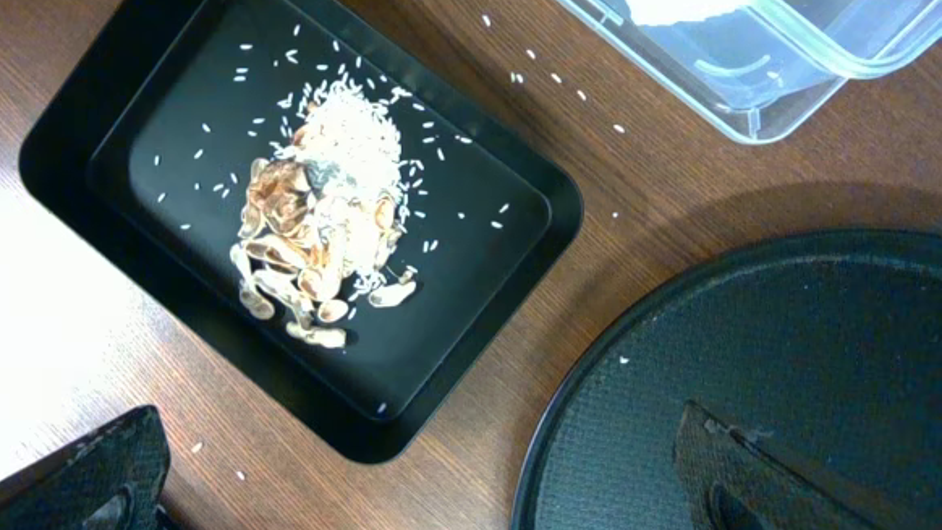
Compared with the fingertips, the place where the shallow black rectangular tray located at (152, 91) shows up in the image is higher.
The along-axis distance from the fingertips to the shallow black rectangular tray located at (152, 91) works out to 10.4in.
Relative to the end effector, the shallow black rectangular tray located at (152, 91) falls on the left.
